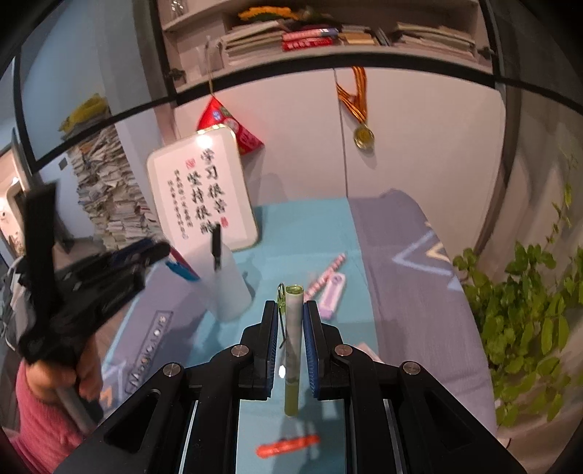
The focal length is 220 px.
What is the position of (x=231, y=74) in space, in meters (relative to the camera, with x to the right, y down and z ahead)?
(-0.170, -0.506, 0.490)

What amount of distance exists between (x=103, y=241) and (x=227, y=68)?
60.18 inches

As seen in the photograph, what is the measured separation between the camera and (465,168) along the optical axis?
502 mm

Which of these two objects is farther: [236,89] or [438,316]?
[236,89]

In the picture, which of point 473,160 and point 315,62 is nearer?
point 315,62

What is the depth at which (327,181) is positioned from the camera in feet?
2.15

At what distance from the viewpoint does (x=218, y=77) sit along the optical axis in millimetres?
498

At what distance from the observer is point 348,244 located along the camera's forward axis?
38.7 centimetres

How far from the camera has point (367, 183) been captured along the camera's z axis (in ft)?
2.07

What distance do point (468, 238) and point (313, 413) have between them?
0.83 m

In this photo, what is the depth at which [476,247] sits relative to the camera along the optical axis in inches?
26.36

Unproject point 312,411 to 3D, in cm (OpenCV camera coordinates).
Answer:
(2.5, 17.6, 19.6)

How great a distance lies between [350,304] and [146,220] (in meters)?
1.10

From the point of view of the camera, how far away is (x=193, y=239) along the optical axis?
0.41 meters

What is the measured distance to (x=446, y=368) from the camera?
0.19 meters

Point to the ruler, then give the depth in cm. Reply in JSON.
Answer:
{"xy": [148, 350], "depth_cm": 27.7}

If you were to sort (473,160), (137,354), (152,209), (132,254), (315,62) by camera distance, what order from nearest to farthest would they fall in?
(132,254) → (137,354) → (315,62) → (473,160) → (152,209)

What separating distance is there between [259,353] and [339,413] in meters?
0.19
